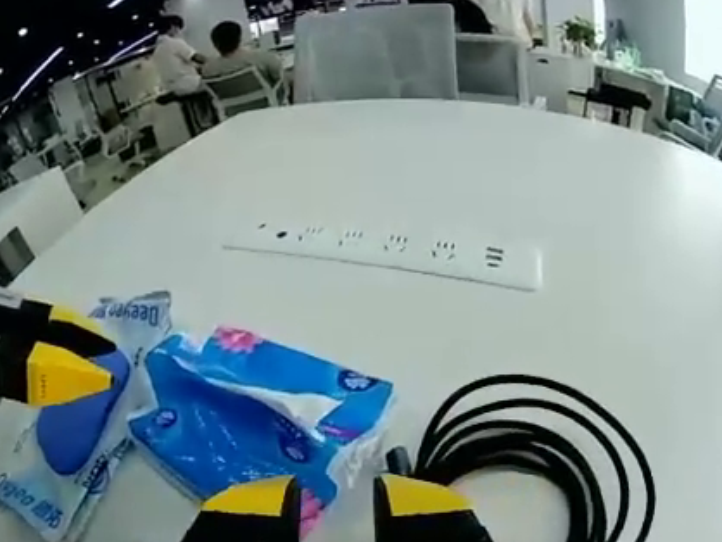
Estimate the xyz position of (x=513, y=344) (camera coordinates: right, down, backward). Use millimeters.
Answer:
(104, 47, -229)

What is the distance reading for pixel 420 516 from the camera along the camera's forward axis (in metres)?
0.079

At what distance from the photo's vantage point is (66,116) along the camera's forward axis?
11.911 ft

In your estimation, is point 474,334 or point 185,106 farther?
point 185,106

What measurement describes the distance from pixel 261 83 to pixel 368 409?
2.763 m

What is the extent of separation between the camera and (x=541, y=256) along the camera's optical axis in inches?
11.73

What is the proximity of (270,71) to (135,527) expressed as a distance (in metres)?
2.909

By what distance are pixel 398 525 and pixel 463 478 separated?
106 mm

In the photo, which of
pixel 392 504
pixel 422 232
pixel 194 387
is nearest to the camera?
pixel 392 504

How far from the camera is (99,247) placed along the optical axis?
0.436 meters

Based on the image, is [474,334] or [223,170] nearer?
[474,334]

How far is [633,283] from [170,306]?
1.318 feet

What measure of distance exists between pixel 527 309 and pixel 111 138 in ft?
16.530

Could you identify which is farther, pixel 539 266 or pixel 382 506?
pixel 539 266

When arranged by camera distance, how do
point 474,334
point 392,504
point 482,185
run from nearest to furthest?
1. point 392,504
2. point 474,334
3. point 482,185

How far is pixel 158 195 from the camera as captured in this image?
0.538 m

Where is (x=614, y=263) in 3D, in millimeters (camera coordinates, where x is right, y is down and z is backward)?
(235, -15, -282)

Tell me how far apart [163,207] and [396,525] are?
0.544 m

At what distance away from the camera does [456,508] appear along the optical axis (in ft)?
0.268

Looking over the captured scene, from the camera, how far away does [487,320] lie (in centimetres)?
24.9

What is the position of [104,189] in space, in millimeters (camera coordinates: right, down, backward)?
(-2874, -1044, -3375)

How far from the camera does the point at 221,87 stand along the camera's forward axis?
2.380 meters

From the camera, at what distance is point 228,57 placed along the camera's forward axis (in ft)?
7.416
